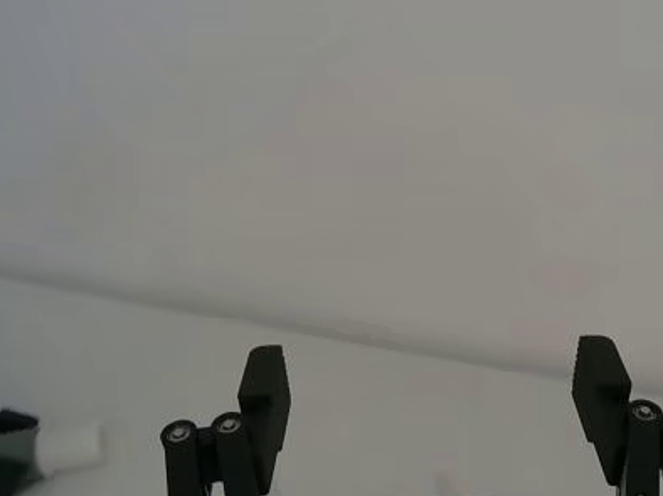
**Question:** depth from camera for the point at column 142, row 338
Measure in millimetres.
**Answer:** 464 millimetres

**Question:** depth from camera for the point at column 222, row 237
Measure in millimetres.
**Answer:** 463 millimetres

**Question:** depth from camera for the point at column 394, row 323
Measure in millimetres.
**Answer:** 449 millimetres

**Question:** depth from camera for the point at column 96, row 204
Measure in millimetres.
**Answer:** 491 millimetres

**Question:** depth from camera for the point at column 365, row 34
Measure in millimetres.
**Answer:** 367 millimetres

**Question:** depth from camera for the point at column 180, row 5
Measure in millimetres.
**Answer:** 401 millimetres

